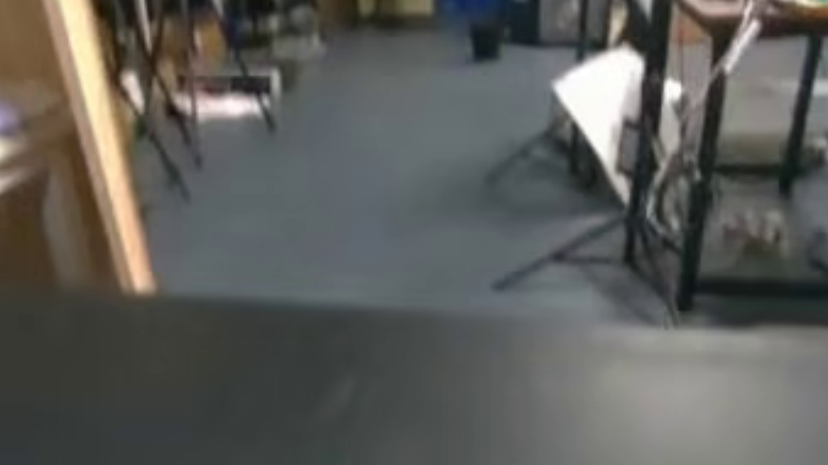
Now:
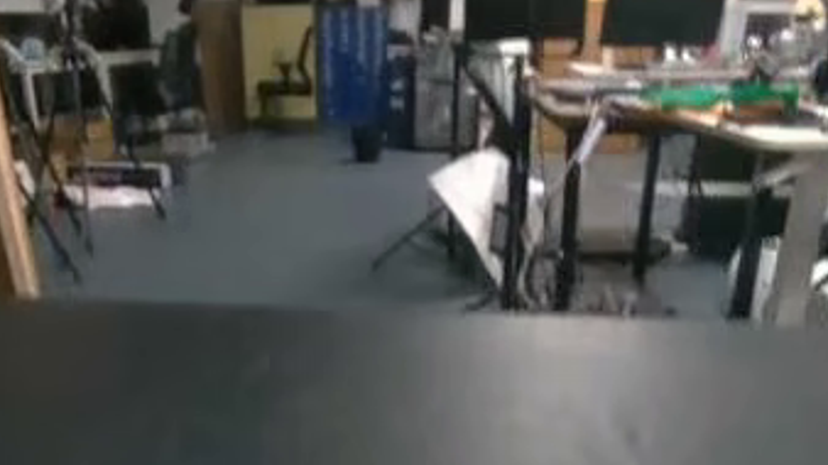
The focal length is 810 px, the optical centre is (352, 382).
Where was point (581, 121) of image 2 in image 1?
[731, 21]
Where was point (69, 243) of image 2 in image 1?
[178, 157]
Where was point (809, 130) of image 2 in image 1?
out of view
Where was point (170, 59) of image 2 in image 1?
out of view
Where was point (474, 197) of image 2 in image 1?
[601, 108]
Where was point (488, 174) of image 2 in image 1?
[619, 84]
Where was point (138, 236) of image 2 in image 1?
[247, 148]
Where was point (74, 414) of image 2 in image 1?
[131, 463]
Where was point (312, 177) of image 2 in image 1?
[427, 80]
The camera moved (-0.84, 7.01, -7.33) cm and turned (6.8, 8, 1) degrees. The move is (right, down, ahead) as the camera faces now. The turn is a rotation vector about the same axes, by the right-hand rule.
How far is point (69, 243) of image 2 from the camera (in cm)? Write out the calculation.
In image 1: (178, 157)
Lens distortion: small
Without the rotation = (178, 157) rotated by (-6.8, -8, -1) degrees = (58, 255)
Shift in y = 255 − 243 = 12 px
Pixels from centre = 255 − 382 = -127 px
Depth = (focal length × move down − pixels from centre × move ahead) / shift = (810 × 7.01 − (-127) × (-7.33)) / 12 = (5678.1 − 930.91) / 12 = 4747.19 / 12 = 395.6 cm
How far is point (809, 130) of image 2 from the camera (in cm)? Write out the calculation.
In image 1: out of view, so can't triangulate
Estimated depth ≈ 133.4 cm
